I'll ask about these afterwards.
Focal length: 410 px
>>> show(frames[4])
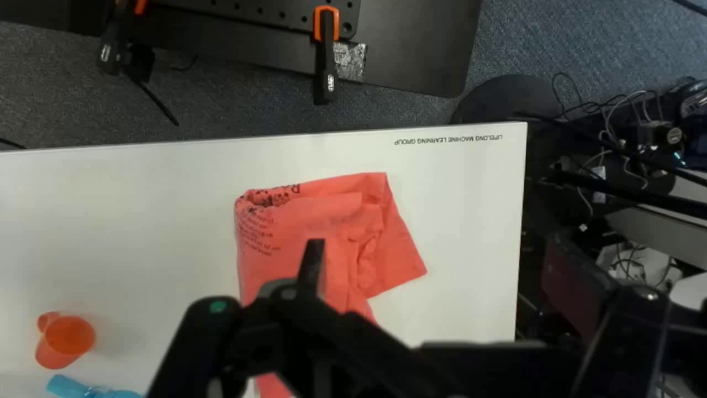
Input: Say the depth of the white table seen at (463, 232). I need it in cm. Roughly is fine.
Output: 61
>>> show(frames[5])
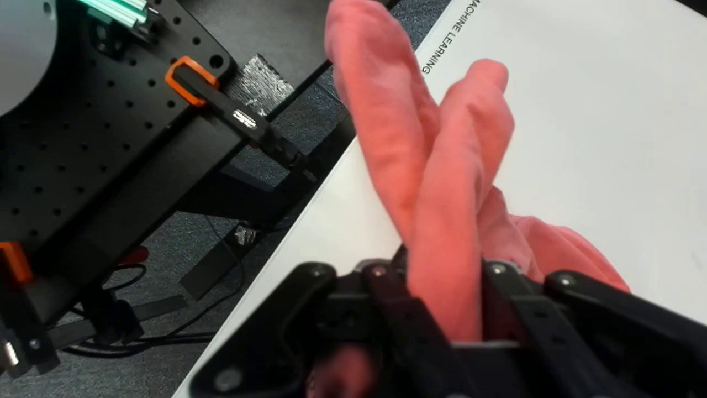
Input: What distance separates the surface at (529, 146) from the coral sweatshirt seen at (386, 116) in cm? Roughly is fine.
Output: 23
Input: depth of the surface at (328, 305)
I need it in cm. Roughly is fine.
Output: 11
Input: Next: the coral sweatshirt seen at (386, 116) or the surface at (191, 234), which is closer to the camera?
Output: coral sweatshirt seen at (386, 116)
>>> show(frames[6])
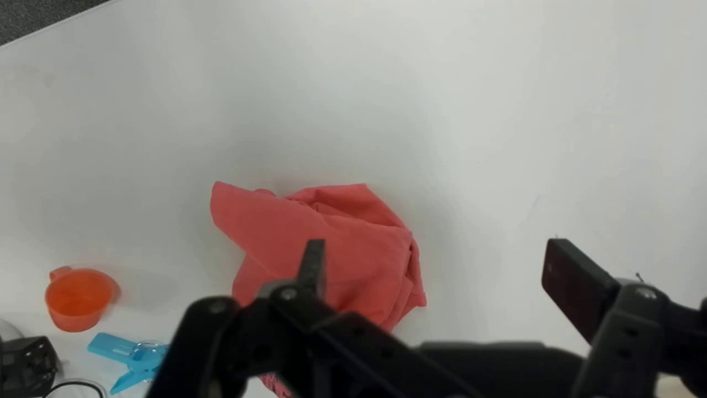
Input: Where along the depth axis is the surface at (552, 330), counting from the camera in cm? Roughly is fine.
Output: 46
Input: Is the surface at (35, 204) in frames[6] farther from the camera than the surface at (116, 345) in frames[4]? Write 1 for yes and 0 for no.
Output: 0
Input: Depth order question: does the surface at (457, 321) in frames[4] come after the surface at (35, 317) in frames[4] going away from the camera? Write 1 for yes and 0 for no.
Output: 1
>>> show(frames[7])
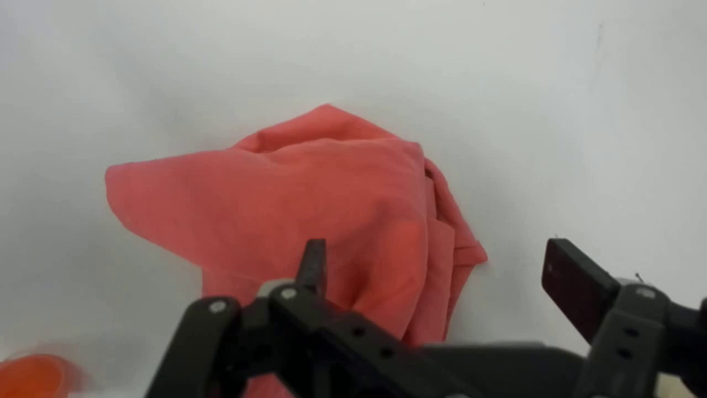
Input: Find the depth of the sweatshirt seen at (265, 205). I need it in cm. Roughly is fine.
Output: 20
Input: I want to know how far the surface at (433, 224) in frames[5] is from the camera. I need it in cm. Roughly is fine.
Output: 12
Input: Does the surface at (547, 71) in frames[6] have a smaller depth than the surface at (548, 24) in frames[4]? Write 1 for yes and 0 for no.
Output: 1
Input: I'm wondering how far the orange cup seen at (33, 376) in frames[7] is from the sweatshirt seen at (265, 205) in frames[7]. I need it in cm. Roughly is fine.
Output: 27
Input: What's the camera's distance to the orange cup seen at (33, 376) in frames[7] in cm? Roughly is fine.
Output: 31
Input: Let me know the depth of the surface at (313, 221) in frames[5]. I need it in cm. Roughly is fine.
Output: 34
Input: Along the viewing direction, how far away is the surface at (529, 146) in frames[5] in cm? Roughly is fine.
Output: 33
